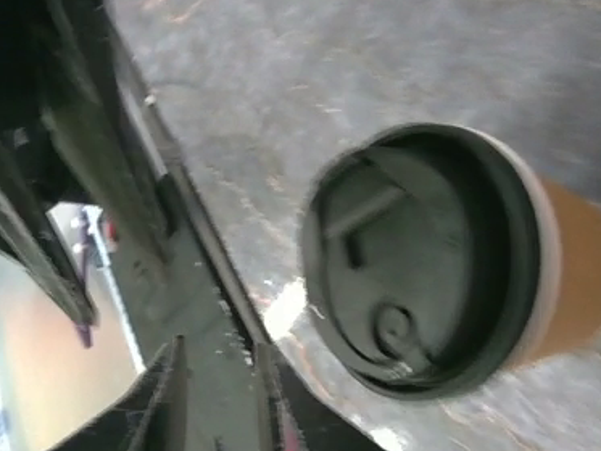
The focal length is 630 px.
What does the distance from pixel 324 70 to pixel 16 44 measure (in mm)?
231

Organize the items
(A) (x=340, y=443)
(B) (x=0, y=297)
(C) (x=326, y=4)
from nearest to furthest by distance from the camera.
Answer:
(A) (x=340, y=443)
(C) (x=326, y=4)
(B) (x=0, y=297)

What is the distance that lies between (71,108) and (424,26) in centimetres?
21.6

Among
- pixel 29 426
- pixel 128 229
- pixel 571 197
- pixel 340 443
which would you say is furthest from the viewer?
pixel 29 426

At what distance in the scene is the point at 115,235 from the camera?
1.847ft

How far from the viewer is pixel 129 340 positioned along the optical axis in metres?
0.527

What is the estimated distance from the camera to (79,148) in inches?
7.15

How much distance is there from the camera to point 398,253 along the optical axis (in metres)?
0.194

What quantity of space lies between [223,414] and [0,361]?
504 mm

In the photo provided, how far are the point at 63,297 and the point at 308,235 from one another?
0.291ft

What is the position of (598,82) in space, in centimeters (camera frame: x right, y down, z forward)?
(11.8, -5.6, 26.9)

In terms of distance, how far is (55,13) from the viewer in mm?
158

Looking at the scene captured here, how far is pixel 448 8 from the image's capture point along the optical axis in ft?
1.067

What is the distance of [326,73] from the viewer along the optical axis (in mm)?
385

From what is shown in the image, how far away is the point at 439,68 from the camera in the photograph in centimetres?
32.6

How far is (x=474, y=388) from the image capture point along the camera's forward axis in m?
0.184

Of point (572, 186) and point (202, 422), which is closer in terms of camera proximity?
point (572, 186)

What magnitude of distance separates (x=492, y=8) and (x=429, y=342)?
189 mm

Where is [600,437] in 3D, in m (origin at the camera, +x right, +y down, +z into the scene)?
(0.116, 0.083, 0.253)

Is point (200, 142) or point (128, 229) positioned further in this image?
point (200, 142)

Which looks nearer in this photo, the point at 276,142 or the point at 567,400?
the point at 567,400

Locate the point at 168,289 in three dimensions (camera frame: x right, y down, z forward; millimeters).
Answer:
(-105, 50, 490)
